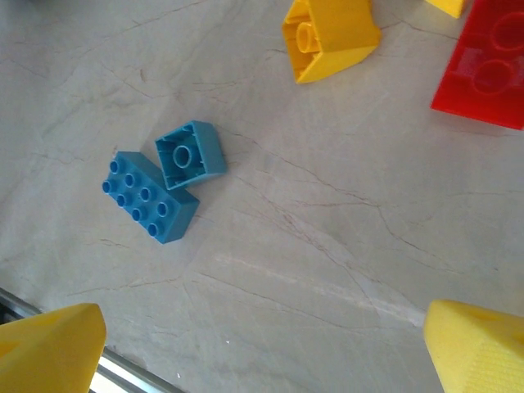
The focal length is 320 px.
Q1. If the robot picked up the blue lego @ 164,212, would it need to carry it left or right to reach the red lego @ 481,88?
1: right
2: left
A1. 1

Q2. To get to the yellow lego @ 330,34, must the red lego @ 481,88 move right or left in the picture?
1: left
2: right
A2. 1

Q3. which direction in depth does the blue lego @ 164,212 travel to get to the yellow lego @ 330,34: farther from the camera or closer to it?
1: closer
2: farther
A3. 1

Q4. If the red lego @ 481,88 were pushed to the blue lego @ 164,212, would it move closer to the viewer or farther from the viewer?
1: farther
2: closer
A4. 1

